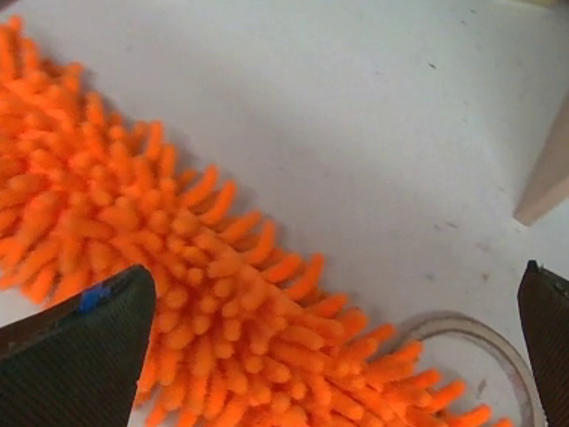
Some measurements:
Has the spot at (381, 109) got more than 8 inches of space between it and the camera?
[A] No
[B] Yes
[B] Yes
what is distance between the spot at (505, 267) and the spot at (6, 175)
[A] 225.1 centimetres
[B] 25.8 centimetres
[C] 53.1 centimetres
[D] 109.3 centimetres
[B] 25.8 centimetres
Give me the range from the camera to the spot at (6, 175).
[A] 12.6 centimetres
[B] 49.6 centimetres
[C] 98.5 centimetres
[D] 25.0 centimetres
[D] 25.0 centimetres
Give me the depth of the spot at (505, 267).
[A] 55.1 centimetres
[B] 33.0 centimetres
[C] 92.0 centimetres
[B] 33.0 centimetres
